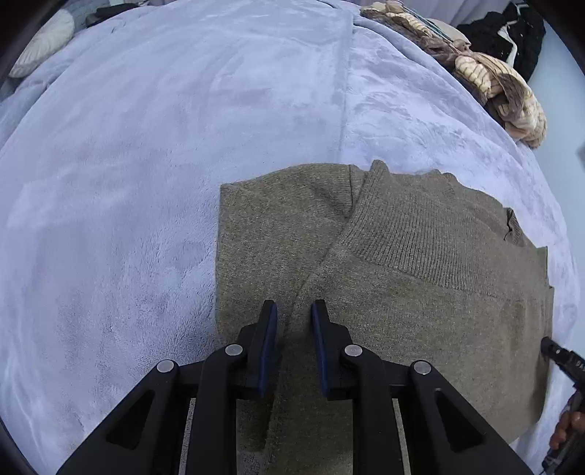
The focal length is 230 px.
Input: Next, the distance between the lavender plush blanket seen at column 146, row 154 and the olive knit sweater seen at column 421, row 292.
A) 11.7 centimetres
B) 21.5 centimetres
Output: B)
Input: What's the depth of the lavender plush blanket seen at column 146, row 154 in this frame?
A) 1.7 centimetres
B) 3.3 centimetres
C) 13.1 centimetres
D) 6.6 centimetres
Output: C)
Input: I'd like the distance from the camera to the olive knit sweater seen at column 421, row 292.
A) 24.7 centimetres
B) 12.7 centimetres
Output: B)
Input: Does the spot at column 210, row 244 or the spot at column 350, row 172 sit farther from the camera?
A) the spot at column 210, row 244
B) the spot at column 350, row 172
Output: B)
Input: Which one's further back, the spot at column 186, row 217 or the spot at column 169, row 347?
A) the spot at column 169, row 347
B) the spot at column 186, row 217
Output: B)
Input: I'd like the distance from the camera to the spot at column 335, row 372.
A) 13.8 centimetres
B) 3.5 centimetres
C) 27.5 centimetres
D) 7.0 centimetres
Output: D)
Input: The spot at column 109, row 186: more than 7 centimetres from the lens or not?
A) Yes
B) No
Output: A)
Input: So how far is the spot at column 335, row 372 from the spot at column 210, row 244?
A) 14.7 centimetres
B) 9.7 centimetres
Output: B)
